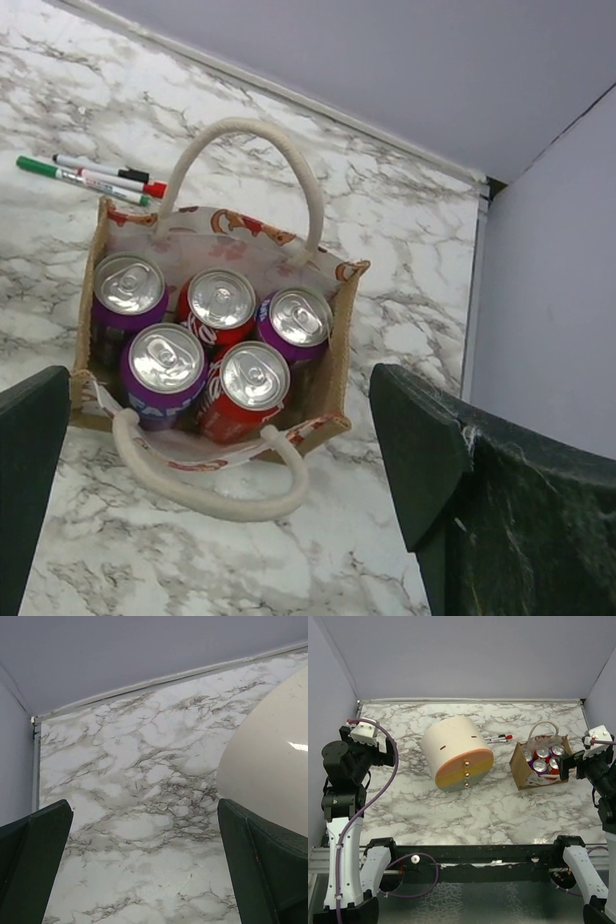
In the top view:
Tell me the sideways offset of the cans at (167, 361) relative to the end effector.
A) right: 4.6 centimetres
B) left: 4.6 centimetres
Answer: B)
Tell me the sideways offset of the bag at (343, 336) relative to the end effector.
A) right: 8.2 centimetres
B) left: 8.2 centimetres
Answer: A)
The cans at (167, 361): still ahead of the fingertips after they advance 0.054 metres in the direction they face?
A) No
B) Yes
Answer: B)
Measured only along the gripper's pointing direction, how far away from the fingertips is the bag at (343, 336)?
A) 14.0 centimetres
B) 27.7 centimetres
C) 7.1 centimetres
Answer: A)
